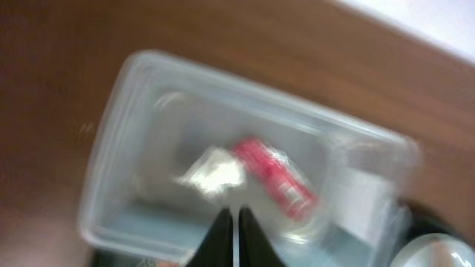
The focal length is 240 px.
Can I get the width of the red snack wrapper? Tell me briefly.
I'd estimate 1.9 in.
Okay, and how long is the red snack wrapper? Tell me briefly.
Best guess, 5.7 in.
So how far away from us is the red snack wrapper in this picture? Tell me briefly.
Close to 13.4 in.
